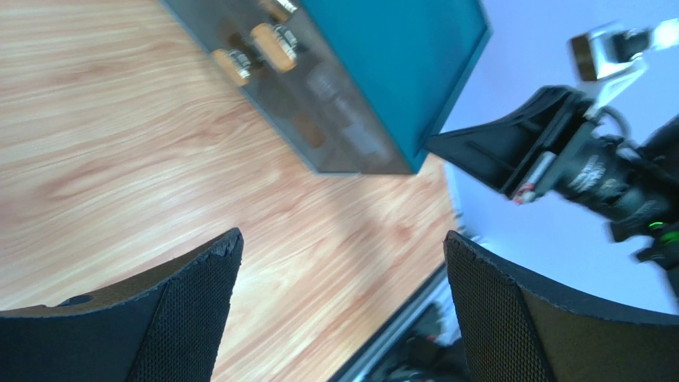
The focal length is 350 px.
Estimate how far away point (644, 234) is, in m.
0.291
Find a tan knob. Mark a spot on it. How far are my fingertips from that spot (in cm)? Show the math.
Where the fingertips would meet: at (342, 238), depth ≈ 14.9 cm
Tan knob: at (274, 40), depth ≈ 26.4 cm
Forward = object depth - fingertip depth = 26.4 - 14.9 = 11.5 cm
Right of the fingertips ≈ -5.3 cm
Down from the fingertips ≈ -13.8 cm
Distance = √(forward² + right² + down²) = √(11.5² + (-5.3)² + (-13.8)²) = 18.7 cm
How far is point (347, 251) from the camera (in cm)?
49.1
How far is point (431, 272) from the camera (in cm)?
63.7
